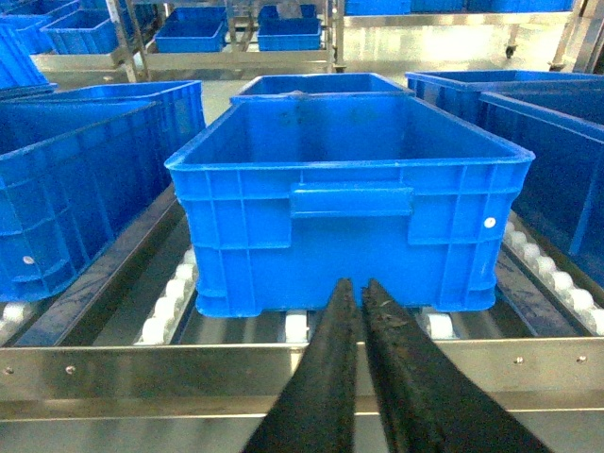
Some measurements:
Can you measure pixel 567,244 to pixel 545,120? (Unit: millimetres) Estimated: 173 mm.
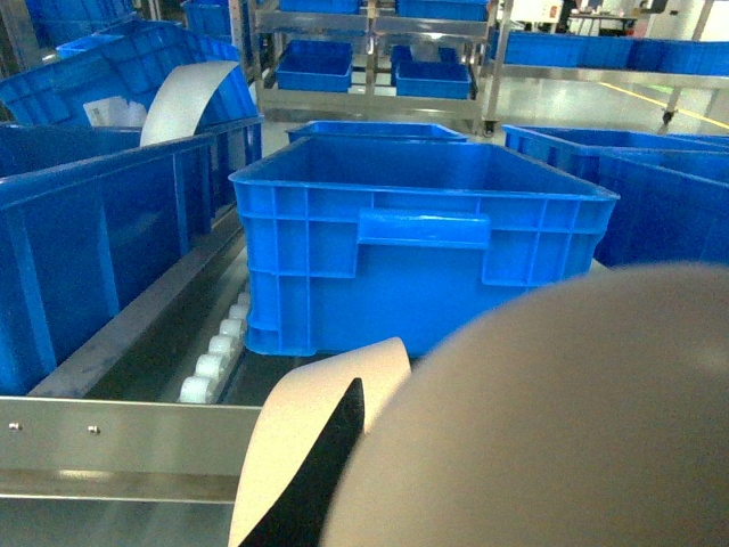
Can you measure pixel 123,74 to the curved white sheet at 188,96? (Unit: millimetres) Estimated: 142 mm.
